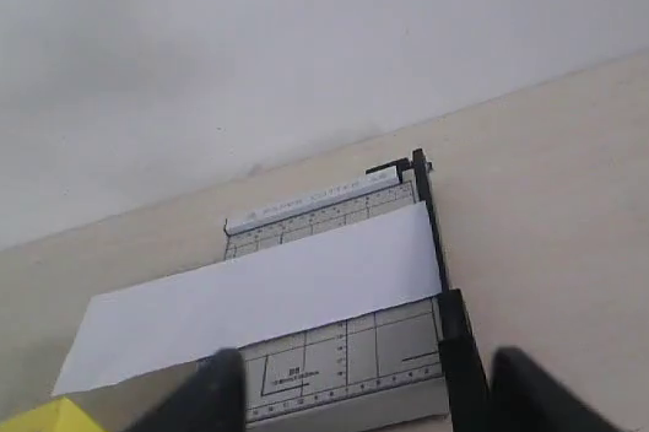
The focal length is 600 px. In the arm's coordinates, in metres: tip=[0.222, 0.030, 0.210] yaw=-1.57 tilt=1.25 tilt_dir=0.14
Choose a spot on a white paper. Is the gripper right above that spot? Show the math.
White paper: pixel (350, 271)
Where the gripper would land: below the image
Offset right in the image ~ -0.086 m
Offset up in the image ~ 0.245 m
Image right, in the arm's axes = (cos(yaw), sin(yaw)) = (cos(-1.57), sin(-1.57)) = (0.001, -1.000)
Image up, in the arm's axes = (-sin(yaw), cos(yaw)) = (1.000, 0.001)
Move = offset right * image right + offset up * image up = -0.086 * (0.001, -1.000) + 0.245 * (1.000, 0.001) = (0.245, 0.086) m
Goal = tip + move = (0.222, 0.030) + (0.245, 0.086) = (0.467, 0.116) m
Distance to move = sqrt(0.245**2 + 0.086**2) = 0.260 m
Lined up (within 0.02 m)? 0.260 >= 0.02, so no
